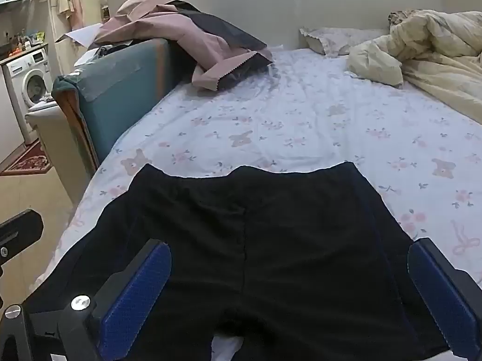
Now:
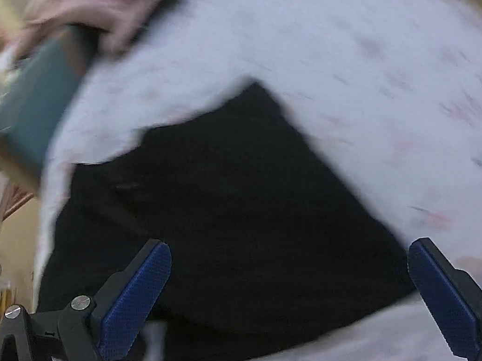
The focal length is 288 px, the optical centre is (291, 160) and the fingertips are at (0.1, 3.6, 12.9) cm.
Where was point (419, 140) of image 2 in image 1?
[473, 241]
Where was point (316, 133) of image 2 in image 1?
[397, 218]
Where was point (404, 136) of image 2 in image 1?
[461, 236]
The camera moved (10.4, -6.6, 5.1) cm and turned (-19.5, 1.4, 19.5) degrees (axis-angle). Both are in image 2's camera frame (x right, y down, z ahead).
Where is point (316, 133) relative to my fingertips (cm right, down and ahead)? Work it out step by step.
Match in image 1: (397, 218)
Lens distortion: too large to triangulate
Depth ≈ 31.9 cm
Right of the camera = (x − centre x) × depth ÷ focal length = (316 − 291) × 31.9 ÷ 288 = 2.8 cm
Down from the camera = (y − centre y) × depth ÷ focal length = (133 − 160) × 31.9 ÷ 288 = -3.0 cm
From the fingertips = (right, down, depth) − fingertips = (2.8, -3.0, 31.9) − (0.1, 3.6, 12.9) = (2.7, -6.6, 19.0) cm
Between the fingers? no
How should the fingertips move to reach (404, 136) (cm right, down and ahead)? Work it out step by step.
Match in image 1: (461, 236)
Lens distortion: too large to triangulate
Depth ≈ 27.8 cm
Right of the camera ≈ 11.6 cm
Down from the camera ≈ -2.4 cm
From the fingertips = (right, down, depth) − fingertips = (11.6, -2.4, 27.8) − (0.1, 3.6, 12.9) = (11.5, -6.0, 14.9) cm
Between the fingers? no
